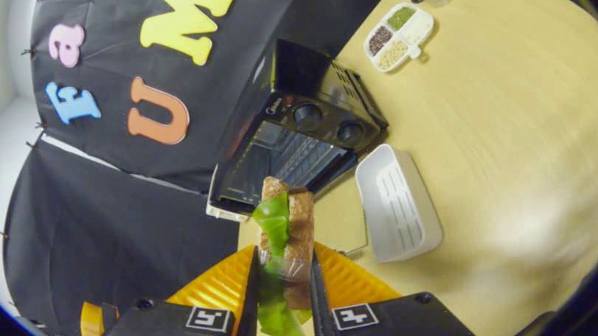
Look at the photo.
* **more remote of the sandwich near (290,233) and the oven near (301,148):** The oven
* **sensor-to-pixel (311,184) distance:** 46.4 cm
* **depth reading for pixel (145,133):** 92.4 cm
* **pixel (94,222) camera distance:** 97.1 cm
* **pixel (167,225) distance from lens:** 109.2 cm
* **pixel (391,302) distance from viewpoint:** 7.1 cm
